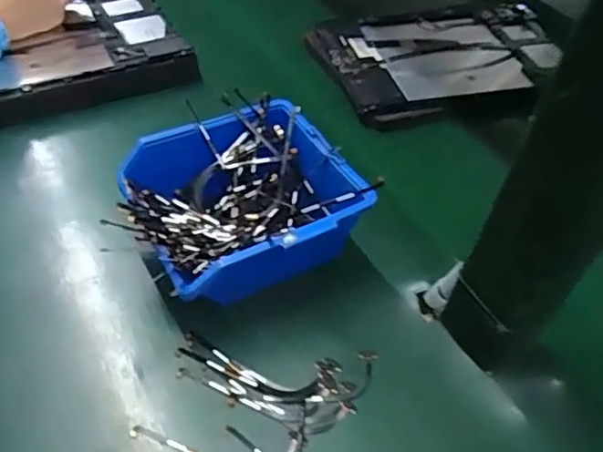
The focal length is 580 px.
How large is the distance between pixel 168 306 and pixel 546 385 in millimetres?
221

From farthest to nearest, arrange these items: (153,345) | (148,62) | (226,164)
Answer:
(148,62) > (226,164) > (153,345)

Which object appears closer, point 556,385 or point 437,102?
point 556,385

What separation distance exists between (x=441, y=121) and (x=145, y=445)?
1.148 feet

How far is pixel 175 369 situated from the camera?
1.051 feet

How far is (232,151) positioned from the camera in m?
0.386

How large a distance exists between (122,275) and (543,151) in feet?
0.813

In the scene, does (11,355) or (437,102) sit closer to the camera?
(11,355)

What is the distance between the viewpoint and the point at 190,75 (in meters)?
0.500

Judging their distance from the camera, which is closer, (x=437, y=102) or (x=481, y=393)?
(x=481, y=393)

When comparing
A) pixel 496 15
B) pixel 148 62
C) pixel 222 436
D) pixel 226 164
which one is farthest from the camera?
pixel 496 15

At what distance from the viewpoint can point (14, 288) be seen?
35.1cm

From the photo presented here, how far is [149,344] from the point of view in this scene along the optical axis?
12.93 inches

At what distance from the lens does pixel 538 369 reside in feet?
1.077

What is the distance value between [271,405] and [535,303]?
0.480ft

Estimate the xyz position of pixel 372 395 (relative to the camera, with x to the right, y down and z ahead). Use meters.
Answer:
(0.039, 0.093, 0.319)

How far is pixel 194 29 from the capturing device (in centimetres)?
75.7

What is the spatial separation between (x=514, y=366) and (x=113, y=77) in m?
0.367

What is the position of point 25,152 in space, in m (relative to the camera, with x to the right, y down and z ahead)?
(-0.209, -0.056, 0.439)

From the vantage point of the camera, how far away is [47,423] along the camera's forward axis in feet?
0.976

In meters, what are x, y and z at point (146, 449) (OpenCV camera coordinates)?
(-0.078, 0.112, 0.290)

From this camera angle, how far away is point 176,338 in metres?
0.332

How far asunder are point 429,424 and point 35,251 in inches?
10.34
